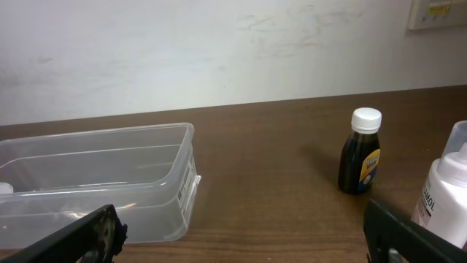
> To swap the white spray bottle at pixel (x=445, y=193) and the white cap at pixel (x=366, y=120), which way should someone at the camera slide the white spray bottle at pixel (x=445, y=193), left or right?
left
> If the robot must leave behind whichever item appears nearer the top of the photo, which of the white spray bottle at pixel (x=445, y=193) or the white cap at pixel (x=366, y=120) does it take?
the white spray bottle
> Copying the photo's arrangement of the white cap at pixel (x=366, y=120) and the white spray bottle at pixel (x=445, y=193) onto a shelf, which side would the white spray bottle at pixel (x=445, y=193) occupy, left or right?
right
